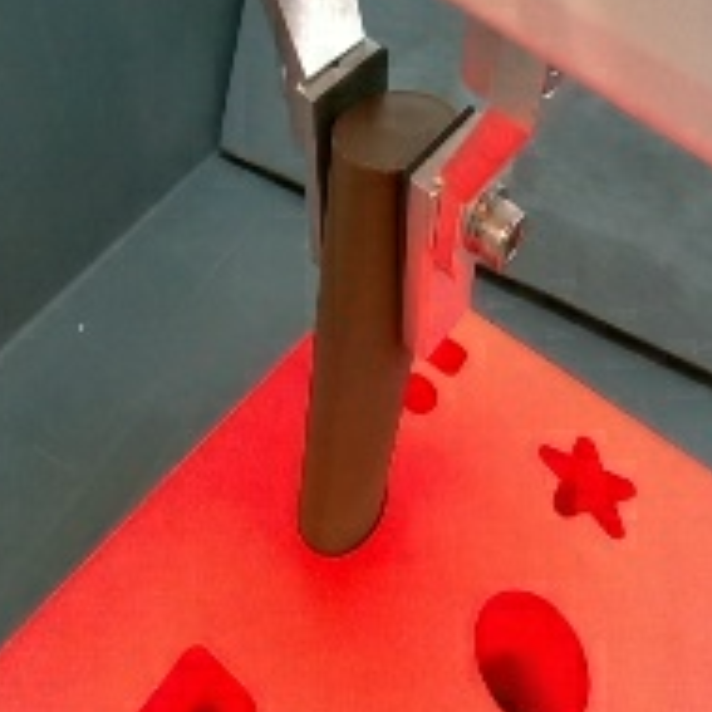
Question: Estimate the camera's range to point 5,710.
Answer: Roughly 14 centimetres.

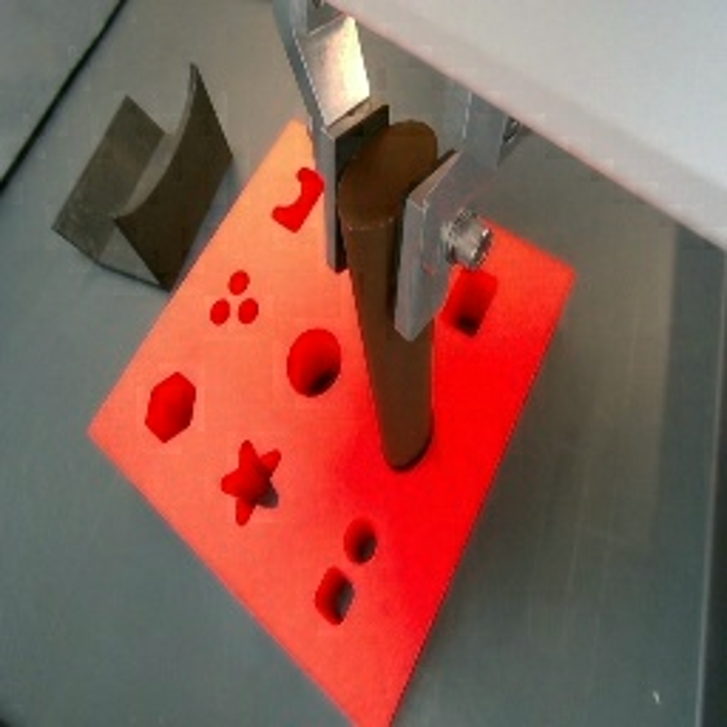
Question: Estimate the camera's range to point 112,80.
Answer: Roughly 48 centimetres.

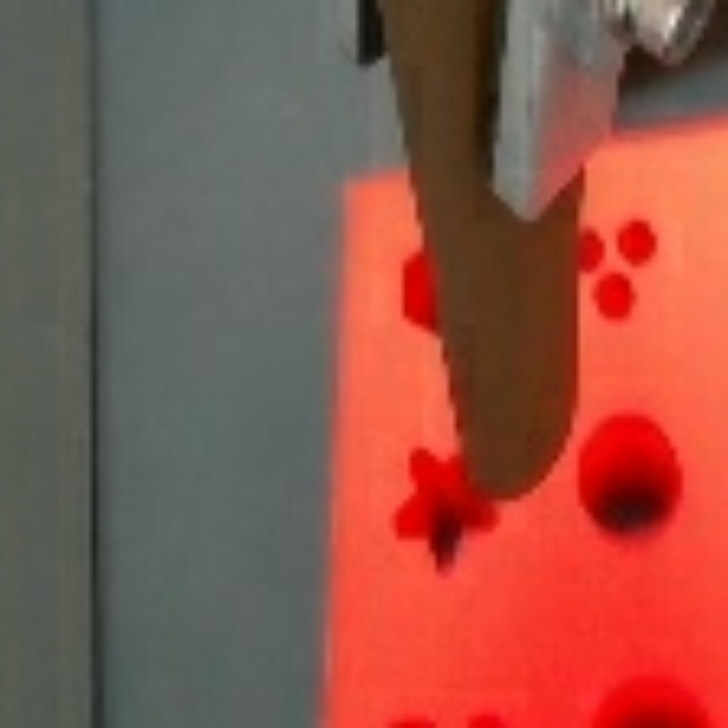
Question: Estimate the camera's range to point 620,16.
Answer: Roughly 11 centimetres.

